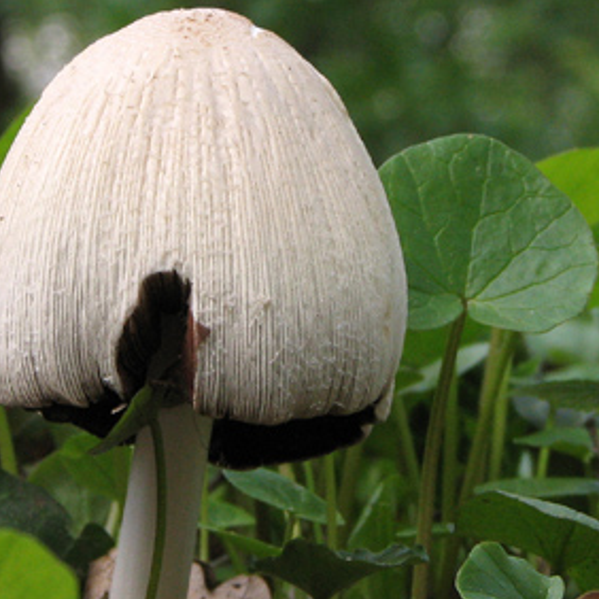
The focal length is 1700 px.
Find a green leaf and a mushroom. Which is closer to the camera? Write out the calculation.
Green leaf: pixel (487, 236), depth ~ 22.4 cm
Mushroom: pixel (185, 283), depth ~ 18.3 cm
Depths: 18.3 < 22.4
Closer: mushroom
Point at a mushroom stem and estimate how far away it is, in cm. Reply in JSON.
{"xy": [141, 559], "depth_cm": 20.1}
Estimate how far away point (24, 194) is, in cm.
19.0
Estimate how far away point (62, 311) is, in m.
0.183
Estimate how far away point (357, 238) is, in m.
0.190
